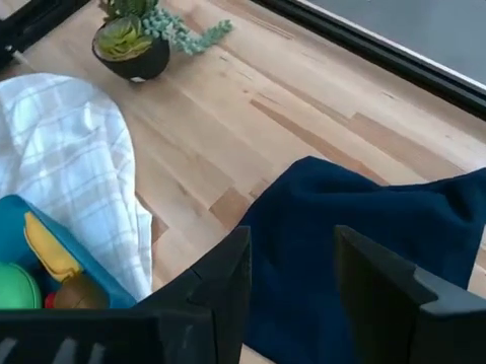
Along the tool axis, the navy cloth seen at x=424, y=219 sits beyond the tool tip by 7 inches.
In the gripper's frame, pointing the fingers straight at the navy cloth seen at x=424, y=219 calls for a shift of 5 inches to the right and 3 inches down.
